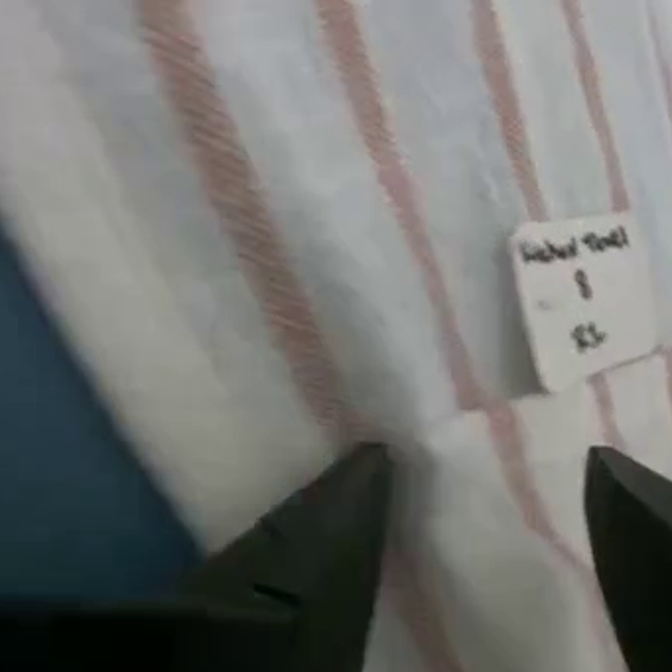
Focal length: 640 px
Query: For the gripper to move toward the red-striped white towel located at [267, 166], is the correct image-space direction up or down?
Result: up
Query: right or left: the red-striped white towel located at [267, 166] position relative to gripper in the photo?
Result: left
Query: Which way must the red-striped white towel located at [267, 166] move to reach the small white tag, left or right?
Result: right
Query: Look at the red-striped white towel located at [267, 166]. Is the small white tag farther from the camera than that, or closer?
Result: farther
